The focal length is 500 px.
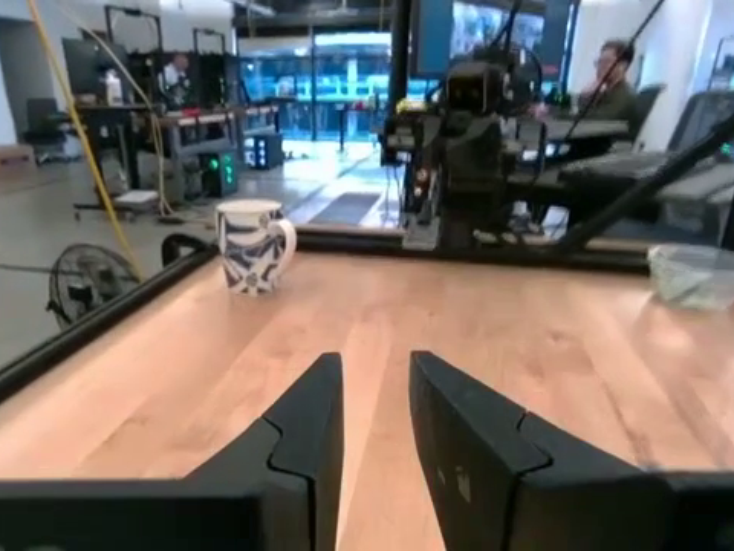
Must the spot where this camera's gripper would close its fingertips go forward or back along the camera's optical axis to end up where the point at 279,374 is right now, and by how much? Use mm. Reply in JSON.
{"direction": "forward", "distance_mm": 332}

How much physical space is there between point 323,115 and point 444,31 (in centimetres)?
391.8

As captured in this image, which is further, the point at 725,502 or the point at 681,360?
the point at 681,360

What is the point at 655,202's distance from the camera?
109.6cm

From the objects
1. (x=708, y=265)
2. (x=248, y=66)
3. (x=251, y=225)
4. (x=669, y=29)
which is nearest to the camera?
(x=251, y=225)

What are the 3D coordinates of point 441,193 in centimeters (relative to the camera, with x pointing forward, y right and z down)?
(73.5, 10.6, -11.9)

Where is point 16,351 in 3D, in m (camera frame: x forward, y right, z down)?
(2.133, -1.613, 0.348)

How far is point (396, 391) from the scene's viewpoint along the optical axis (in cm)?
42.5

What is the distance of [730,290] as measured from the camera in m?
0.61

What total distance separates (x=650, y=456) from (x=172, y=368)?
38.9 cm

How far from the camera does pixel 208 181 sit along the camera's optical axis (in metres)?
4.29

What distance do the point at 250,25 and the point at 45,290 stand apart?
126.08 inches

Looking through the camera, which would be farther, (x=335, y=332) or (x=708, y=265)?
(x=708, y=265)

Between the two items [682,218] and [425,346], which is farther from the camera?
[682,218]

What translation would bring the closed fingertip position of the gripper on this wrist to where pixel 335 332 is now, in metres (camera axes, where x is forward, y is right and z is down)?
(0.414, -0.035, 0.040)

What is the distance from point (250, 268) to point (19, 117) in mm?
6006

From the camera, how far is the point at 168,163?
3.96 meters

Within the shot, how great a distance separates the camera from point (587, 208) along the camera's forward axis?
3.781 ft

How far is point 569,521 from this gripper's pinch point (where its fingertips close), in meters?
0.06

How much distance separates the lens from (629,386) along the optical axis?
0.45m

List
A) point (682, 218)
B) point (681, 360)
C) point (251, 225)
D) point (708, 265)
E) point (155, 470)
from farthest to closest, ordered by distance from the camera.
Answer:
point (682, 218) > point (708, 265) > point (251, 225) > point (681, 360) > point (155, 470)

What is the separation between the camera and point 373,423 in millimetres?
382

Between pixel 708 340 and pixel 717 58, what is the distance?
14.158 feet

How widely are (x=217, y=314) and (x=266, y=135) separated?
4470 mm

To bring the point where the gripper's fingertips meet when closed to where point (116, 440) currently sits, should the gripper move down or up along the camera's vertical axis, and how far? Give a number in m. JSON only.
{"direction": "down", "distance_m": 0.101}

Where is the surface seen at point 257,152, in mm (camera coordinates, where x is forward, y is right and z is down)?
(4783, -1075, -1202)

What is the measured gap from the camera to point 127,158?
148.97 inches
